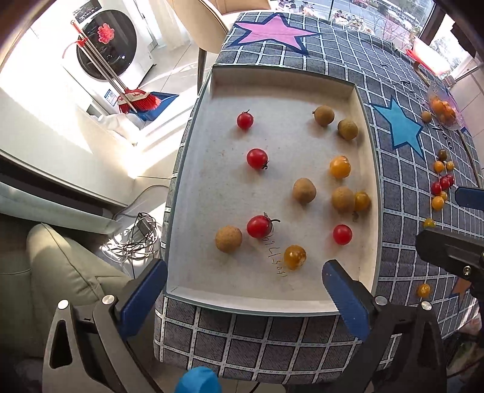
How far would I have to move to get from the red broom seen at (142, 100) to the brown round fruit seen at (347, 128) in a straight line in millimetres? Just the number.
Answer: 956
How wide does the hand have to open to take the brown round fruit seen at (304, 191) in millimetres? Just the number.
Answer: 24
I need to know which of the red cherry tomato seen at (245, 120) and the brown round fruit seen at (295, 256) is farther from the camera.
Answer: red cherry tomato
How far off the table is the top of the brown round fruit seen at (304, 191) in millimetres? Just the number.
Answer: 22
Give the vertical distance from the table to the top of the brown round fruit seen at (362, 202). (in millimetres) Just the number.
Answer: 18
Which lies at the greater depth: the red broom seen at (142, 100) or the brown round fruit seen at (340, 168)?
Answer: red broom
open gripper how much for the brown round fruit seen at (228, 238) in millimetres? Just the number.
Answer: 26
